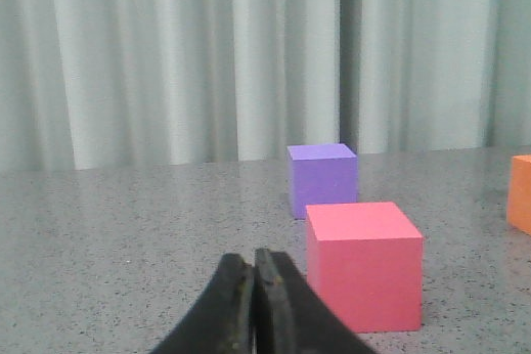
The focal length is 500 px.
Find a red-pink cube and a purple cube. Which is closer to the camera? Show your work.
Red-pink cube: pixel (364, 246), depth ≈ 28.7 cm
Purple cube: pixel (323, 171), depth ≈ 47.5 cm
Compare the depths: 28.7 < 47.5
Answer: red-pink cube
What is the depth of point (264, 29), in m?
0.689
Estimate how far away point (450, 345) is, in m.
0.287
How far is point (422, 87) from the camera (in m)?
0.740
